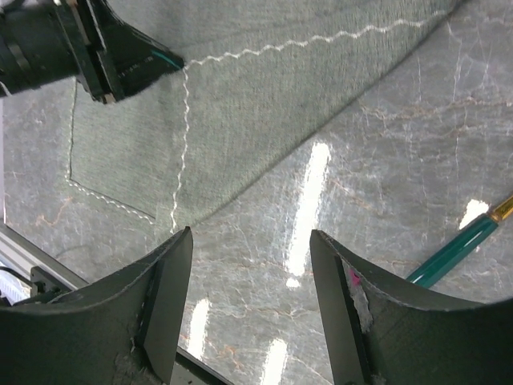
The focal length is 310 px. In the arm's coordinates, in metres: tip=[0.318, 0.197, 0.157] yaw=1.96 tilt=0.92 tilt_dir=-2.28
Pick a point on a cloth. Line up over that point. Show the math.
Cloth: pixel (166, 156)
Where the gripper would land: (338, 205)
Offset right in the image: about -0.205 m
Offset up in the image: about 0.048 m
Image right, in the arm's axes = (cos(yaw), sin(yaw)) = (cos(1.96), sin(1.96)) = (-0.379, 0.925)
Image up, in the arm's axes = (-sin(yaw), cos(yaw)) = (-0.925, -0.379)
Move = offset right * image right + offset up * image up = -0.205 * (-0.379, 0.925) + 0.048 * (-0.925, -0.379) = (0.033, -0.208) m
Target = tip + move = (0.318, 0.197) + (0.033, -0.208) = (0.351, -0.011) m
Distance to move = sqrt(0.033^2 + (-0.208)^2) = 0.211 m
Lined up already (within 0.02 m)? 0.211 >= 0.02, so no
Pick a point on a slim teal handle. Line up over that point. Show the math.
Slim teal handle: pixel (441, 264)
Where the gripper would land: (338, 205)
Offset right in the image: about 0.080 m
Offset up in the image: about -0.038 m
Image right, in the arm's axes = (cos(yaw), sin(yaw)) = (cos(1.96), sin(1.96)) = (-0.379, 0.925)
Image up, in the arm's axes = (-sin(yaw), cos(yaw)) = (-0.925, -0.379)
Move = offset right * image right + offset up * image up = 0.080 * (-0.379, 0.925) + (-0.038) * (-0.925, -0.379) = (0.005, 0.088) m
Target = tip + move = (0.318, 0.197) + (0.005, 0.088) = (0.323, 0.285) m
Distance to move = sqrt(0.005^2 + 0.088^2) = 0.088 m
Lined up already (within 0.02 m)? 0.088 >= 0.02, so no
